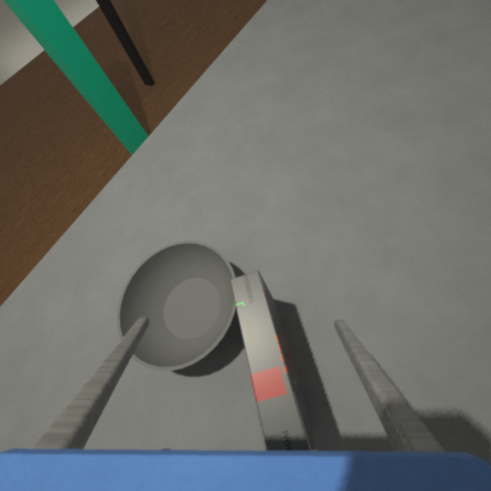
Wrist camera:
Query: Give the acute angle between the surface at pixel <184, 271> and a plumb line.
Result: 48°
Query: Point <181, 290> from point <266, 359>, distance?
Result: 6.0 inches
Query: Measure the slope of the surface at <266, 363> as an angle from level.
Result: 0°
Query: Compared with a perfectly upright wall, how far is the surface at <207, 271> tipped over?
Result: 48°
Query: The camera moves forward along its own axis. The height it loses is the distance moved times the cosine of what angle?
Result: 30°
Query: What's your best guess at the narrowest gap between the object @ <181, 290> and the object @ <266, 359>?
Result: 0.2 inches
